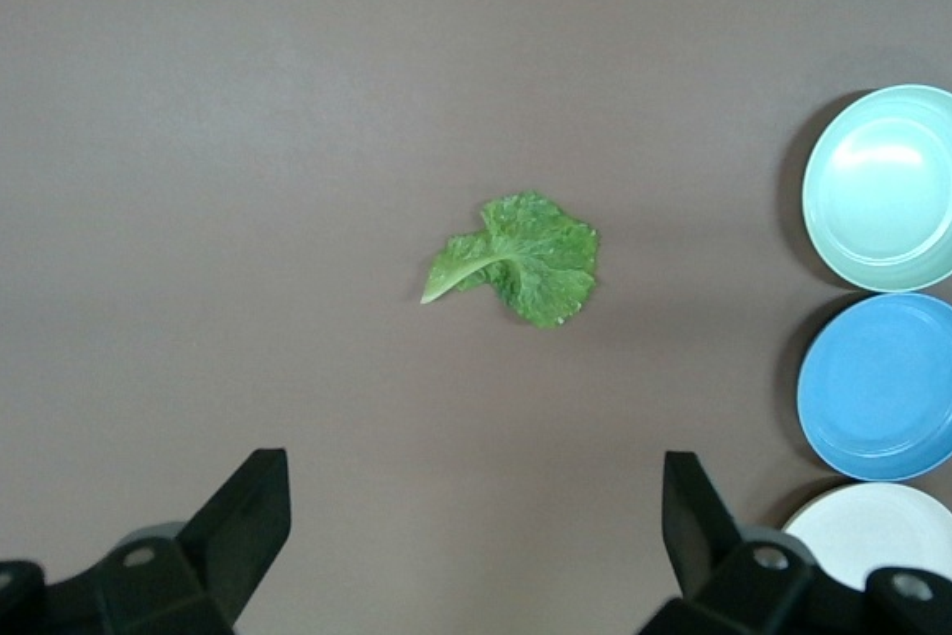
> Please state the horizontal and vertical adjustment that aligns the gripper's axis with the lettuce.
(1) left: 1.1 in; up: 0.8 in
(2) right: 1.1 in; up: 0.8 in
2
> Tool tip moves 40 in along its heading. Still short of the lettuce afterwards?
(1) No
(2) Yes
1
